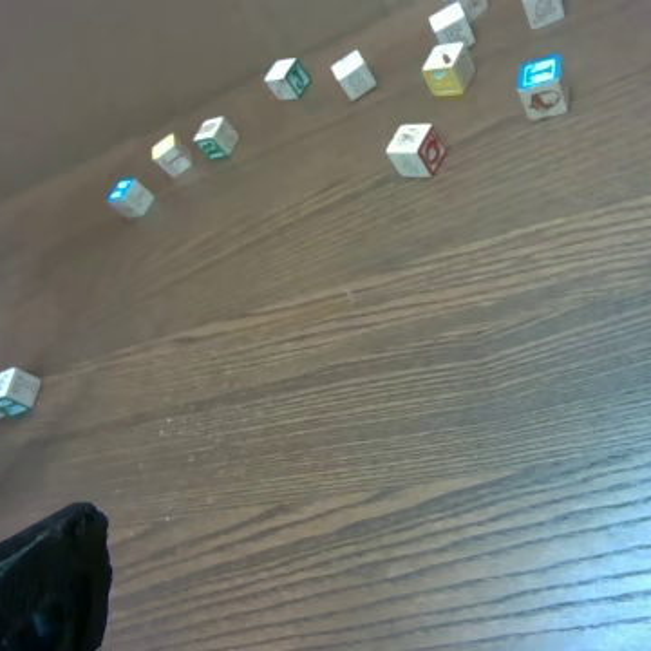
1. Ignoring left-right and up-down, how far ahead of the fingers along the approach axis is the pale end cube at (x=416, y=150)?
0.381 m.
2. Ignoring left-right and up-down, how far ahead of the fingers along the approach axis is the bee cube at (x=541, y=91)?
0.378 m.
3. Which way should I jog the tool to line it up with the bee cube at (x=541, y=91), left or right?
Right.
